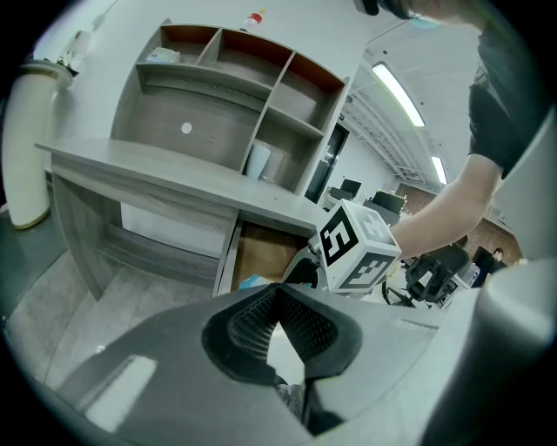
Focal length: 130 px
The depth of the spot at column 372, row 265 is 4.4 inches.
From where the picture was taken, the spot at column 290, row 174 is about 24.4 inches away.
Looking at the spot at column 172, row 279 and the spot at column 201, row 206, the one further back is the spot at column 172, row 279.
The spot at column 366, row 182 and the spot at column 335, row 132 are 75.2 inches apart.
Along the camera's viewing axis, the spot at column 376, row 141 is 116.9 inches out.
